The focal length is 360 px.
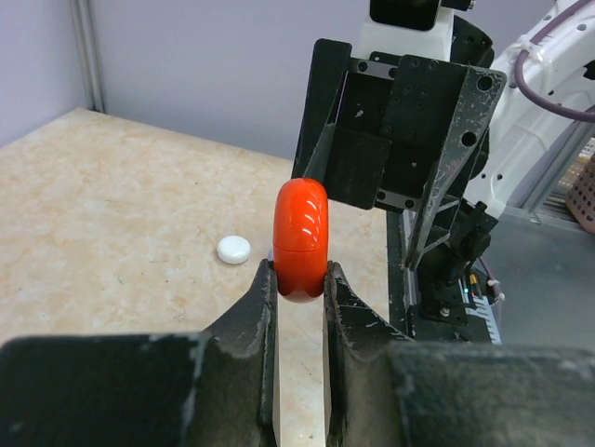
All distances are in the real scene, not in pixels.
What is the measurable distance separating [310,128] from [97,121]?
0.734 meters

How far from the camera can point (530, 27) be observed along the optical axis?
61.4 cm

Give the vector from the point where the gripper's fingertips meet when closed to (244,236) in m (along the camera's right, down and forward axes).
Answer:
(-0.092, 0.000, 0.430)

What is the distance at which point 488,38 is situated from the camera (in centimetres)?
26.7

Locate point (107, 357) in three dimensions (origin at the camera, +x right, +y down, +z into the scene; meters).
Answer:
(-0.018, 0.012, 0.033)

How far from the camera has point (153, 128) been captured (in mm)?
790

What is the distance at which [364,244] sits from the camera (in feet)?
2.034

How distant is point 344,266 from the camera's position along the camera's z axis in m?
0.567

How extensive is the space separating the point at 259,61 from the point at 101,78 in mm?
379

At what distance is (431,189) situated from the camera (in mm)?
182

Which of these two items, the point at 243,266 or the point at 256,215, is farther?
the point at 256,215

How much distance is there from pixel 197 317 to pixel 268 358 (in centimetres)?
39.1

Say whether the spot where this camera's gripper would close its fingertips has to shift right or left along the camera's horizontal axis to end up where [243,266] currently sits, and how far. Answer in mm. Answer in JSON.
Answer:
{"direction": "left", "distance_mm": 87}

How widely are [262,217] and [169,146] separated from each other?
0.924 ft

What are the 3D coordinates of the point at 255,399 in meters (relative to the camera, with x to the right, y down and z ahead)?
(-0.008, 0.031, 0.065)

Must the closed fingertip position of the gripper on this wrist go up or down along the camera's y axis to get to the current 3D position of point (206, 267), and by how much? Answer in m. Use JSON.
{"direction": "down", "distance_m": 0.042}

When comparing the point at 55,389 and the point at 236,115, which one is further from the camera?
the point at 236,115

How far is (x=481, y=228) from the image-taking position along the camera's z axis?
478 mm

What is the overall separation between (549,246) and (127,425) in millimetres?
865

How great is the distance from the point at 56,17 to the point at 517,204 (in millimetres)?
1031

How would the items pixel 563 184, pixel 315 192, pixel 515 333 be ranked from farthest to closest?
pixel 563 184 > pixel 515 333 > pixel 315 192

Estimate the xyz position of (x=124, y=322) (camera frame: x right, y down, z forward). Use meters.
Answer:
(-0.209, 0.115, 0.422)

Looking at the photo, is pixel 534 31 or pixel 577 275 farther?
pixel 577 275

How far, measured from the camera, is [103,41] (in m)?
0.767

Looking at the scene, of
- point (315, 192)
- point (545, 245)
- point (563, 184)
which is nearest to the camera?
point (315, 192)

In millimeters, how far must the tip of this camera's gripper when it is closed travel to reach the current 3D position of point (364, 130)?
122

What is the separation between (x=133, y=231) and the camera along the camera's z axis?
539mm
